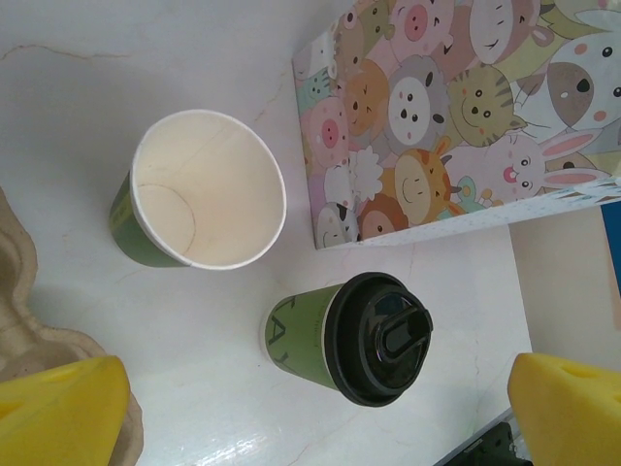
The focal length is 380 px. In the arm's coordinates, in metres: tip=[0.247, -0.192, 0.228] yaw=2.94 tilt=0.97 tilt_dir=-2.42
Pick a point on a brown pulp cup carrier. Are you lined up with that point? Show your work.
Brown pulp cup carrier: at (33, 347)
Going straight down, the gripper lands at: (105, 352)
Gap right in the picture ≈ -0.044 m
Gap up in the picture ≈ 0.005 m
Picture right, in the arm's axes = (cos(yaw), sin(yaw)) = (cos(2.94), sin(2.94)) = (-0.980, 0.200)
Picture up, in the arm's axes = (-sin(yaw), cos(yaw)) = (-0.200, -0.980)
Move = gap right × picture right + gap up × picture up = -0.044 × (-0.980, 0.200) + 0.005 × (-0.200, -0.980) = (0.042, -0.014) m
Goal = tip + move = (0.247, -0.192) + (0.042, -0.014) = (0.289, -0.206) m
Distance to move = √(0.042² + (-0.014)²) = 0.044 m
Lined up (within 0.02 m)? 0.044 ≥ 0.02, so no
